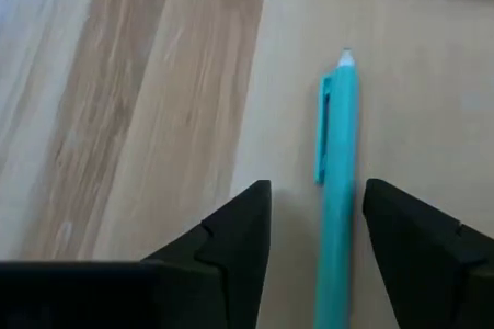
What lateral and vertical jog brings the TCP onto the line toward the teal pen (m)? Round it. Just the number. Count left and down as positive. -> [-0.01, -0.03]
Depth to the teal pen, please. Give it in m. Round it. Just the number. -> 0.12
